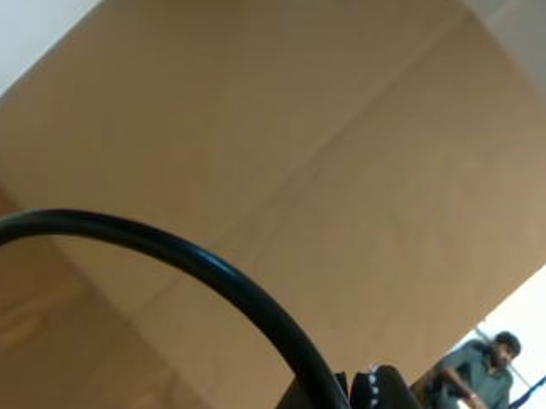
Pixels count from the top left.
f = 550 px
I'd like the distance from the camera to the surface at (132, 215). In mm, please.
962 millimeters.
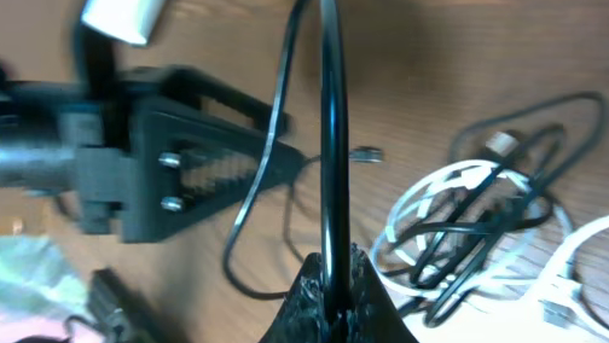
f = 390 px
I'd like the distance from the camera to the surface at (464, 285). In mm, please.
237 millimeters.
